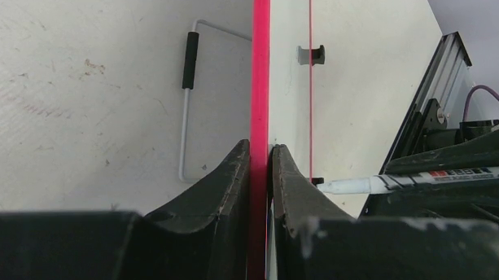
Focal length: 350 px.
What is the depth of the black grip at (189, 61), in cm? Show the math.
Actual size ≈ 5.4 cm
Edges: (187, 88), (193, 32)
Size in pixels = √((193 - 187)² + (88 - 32)²) = 56 px
Distance = focal length × actual size / size in pixels = 350 × 5.4 / 56 = 33.8 cm
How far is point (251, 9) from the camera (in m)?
0.389
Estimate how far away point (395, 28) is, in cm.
59.9
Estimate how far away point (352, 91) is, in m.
0.496
